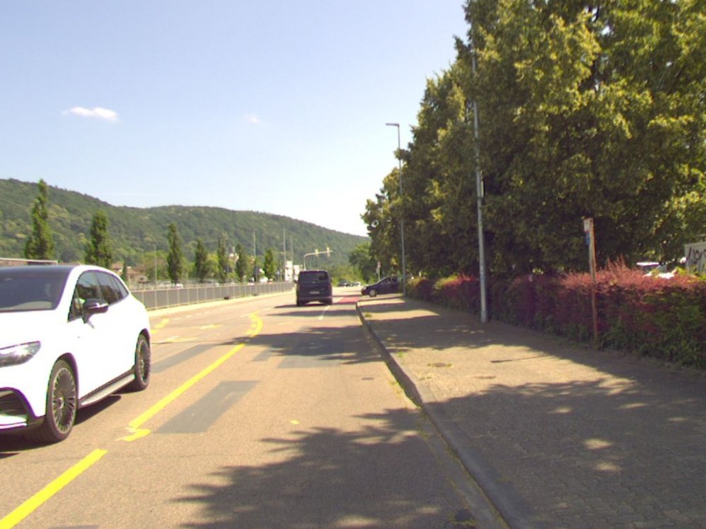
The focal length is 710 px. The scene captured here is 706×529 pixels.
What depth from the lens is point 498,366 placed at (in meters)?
9.96

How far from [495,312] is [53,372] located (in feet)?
41.9

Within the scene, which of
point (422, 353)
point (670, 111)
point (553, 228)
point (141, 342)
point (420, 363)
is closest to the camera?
point (141, 342)

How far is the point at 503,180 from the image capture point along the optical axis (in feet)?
58.5

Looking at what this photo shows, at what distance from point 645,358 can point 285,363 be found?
6.09 metres

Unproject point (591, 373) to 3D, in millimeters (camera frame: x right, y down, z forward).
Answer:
(2948, 1308, 8506)

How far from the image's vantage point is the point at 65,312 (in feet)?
24.7

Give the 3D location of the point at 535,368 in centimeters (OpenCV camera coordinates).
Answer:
(248, 138, 941)

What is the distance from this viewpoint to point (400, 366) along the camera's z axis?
10791mm

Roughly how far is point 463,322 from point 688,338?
386 inches

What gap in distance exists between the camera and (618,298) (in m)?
10.2

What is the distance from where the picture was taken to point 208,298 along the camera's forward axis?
5550 centimetres

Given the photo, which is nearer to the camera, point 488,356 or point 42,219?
point 488,356

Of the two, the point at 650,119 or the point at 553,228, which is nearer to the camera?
the point at 650,119

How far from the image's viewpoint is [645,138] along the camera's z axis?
13.3 metres

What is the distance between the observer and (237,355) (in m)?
14.3

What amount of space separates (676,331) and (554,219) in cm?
667

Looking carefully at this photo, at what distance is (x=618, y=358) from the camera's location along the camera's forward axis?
9445mm

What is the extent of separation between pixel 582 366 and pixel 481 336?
5.15 m

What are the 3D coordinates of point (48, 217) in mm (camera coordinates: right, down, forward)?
(-13338, -2033, 32846)

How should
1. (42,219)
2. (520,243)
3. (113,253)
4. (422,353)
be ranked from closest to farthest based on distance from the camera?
1. (422,353)
2. (520,243)
3. (42,219)
4. (113,253)

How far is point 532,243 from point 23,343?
1308 cm

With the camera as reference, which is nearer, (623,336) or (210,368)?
(623,336)
